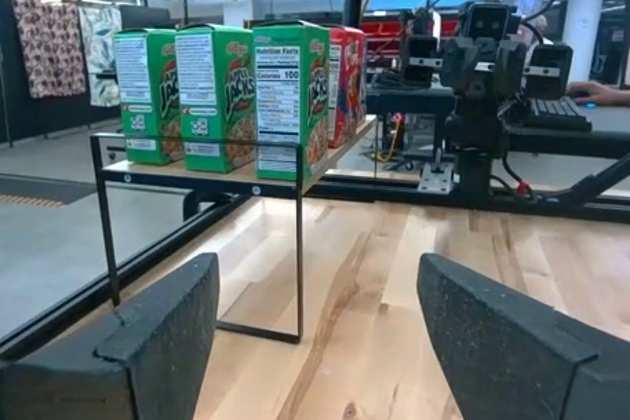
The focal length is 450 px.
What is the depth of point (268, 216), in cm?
69.5
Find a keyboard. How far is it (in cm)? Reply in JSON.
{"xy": [556, 114], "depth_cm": 100.1}
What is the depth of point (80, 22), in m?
5.689
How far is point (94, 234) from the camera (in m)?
2.781
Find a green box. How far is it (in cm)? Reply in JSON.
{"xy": [215, 66], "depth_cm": 36.4}
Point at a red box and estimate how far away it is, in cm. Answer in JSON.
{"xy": [348, 37], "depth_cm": 45.1}
